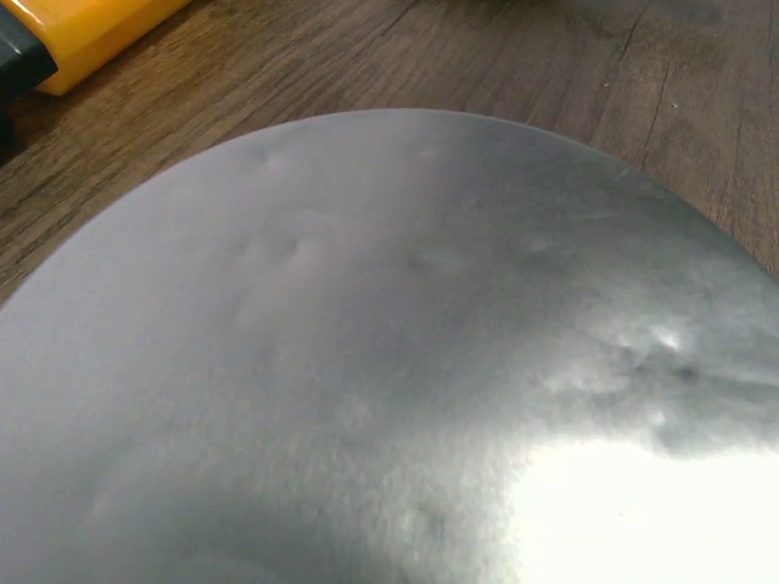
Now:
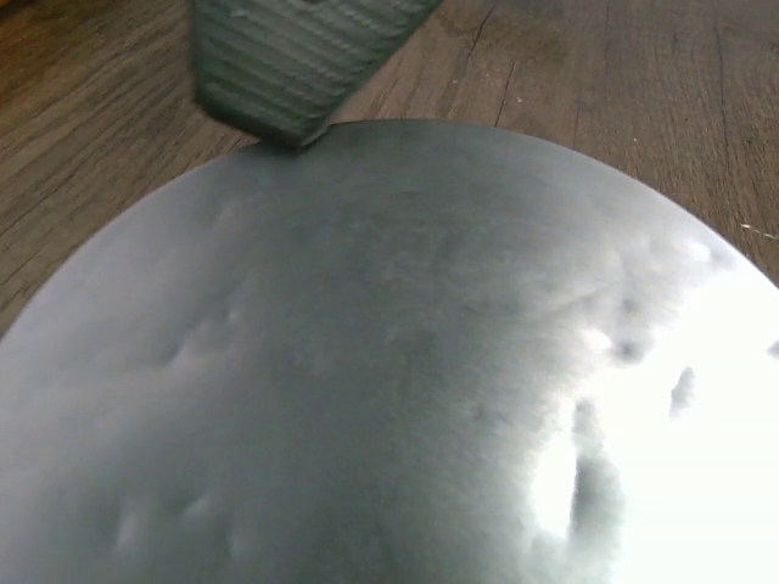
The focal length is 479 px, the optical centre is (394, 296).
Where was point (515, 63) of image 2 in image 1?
[669, 69]
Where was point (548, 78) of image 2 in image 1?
[705, 85]
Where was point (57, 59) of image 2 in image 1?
[235, 50]
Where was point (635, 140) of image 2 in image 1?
out of view
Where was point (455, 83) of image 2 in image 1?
[607, 86]
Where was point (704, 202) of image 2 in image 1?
out of view
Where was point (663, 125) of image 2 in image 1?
out of view
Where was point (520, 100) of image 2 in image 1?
[676, 106]
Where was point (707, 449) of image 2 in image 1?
out of view
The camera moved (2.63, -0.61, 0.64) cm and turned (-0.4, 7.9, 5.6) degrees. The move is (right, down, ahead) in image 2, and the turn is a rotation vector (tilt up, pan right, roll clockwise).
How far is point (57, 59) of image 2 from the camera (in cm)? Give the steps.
In image 1: (235, 50)
Lens distortion: small
Corrected for the turn = (235, 50) rotated by (0.4, -7.9, -5.6) degrees = (131, 51)
Disparity in x = 131 − 57 = 74 px
Pixels from centre = 131 − 394 = -263 px
Depth = (focal length × move right − pixels from centre × move ahead) ÷ disparity = (479 × 2.63 − (-263) × 0.64) ÷ 74 = (1259.77 − (-168.32)) ÷ 74 = 1428.09 ÷ 74 = 19.3 cm
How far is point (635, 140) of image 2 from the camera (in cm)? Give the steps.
In image 1: out of view, so can't triangulate
Depth ≈ 18.6 cm
